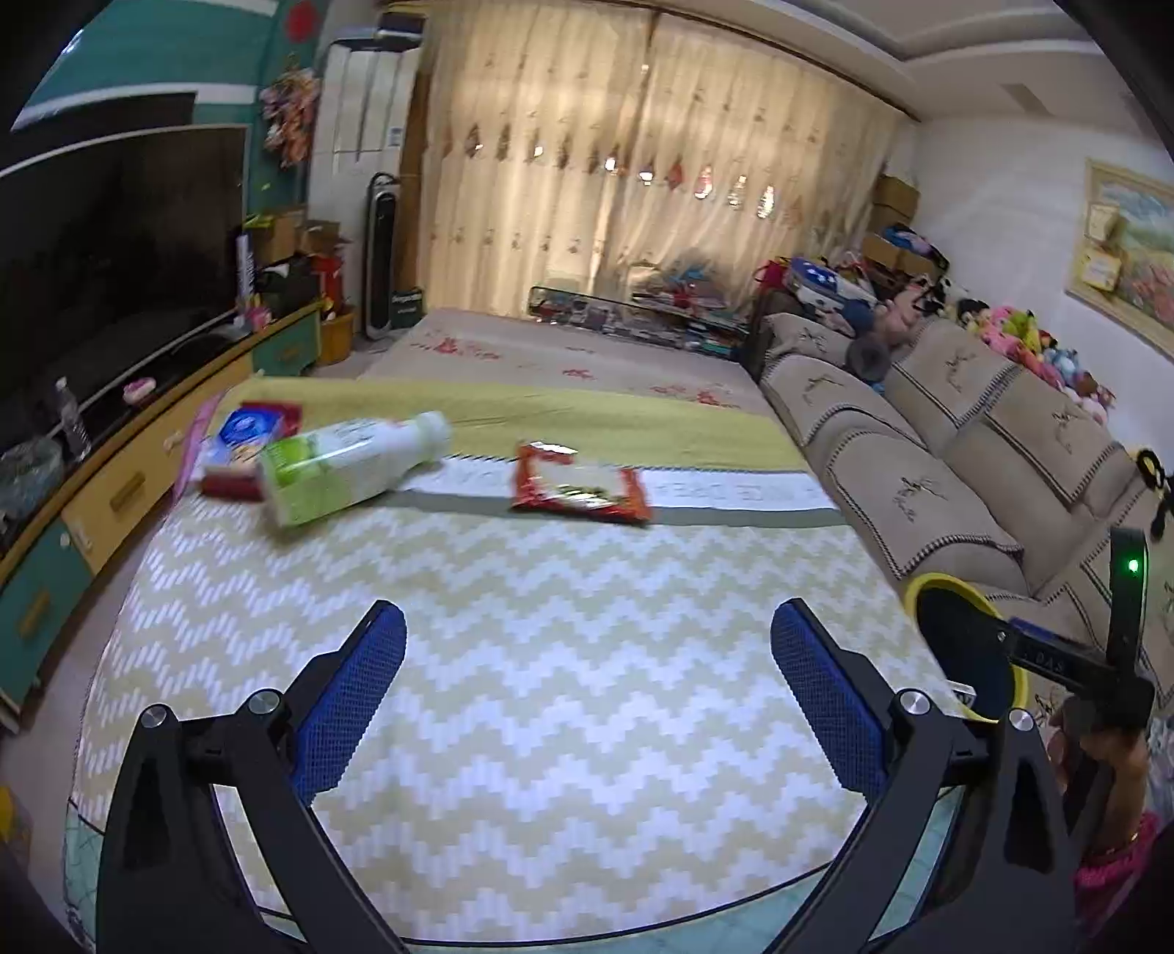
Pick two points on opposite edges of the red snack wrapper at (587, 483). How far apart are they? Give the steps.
Actual size ≈ 11.1 cm
Endpoints: (512, 473), (644, 491)
Size in the image = √((644 - 512)² + (491 - 473)²) = 133 px
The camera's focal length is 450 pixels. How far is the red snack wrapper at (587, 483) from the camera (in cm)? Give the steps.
Depth = focal length · actual size / size in the image = 450 · 11.1 / 133 = 37.6 cm
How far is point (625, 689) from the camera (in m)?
0.23
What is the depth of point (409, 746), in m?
0.18
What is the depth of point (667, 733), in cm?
21.5
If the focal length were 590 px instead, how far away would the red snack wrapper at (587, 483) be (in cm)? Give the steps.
Depth = focal length · actual size / size in the image = 590 · 11.1 / 133 = 49.2 cm
